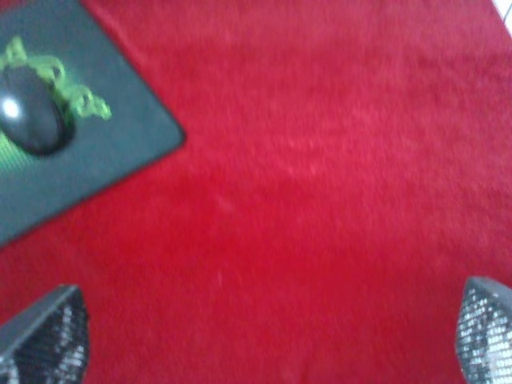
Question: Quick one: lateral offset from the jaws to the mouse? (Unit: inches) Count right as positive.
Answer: -7.5

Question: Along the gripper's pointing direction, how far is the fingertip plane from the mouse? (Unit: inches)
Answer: 13.1

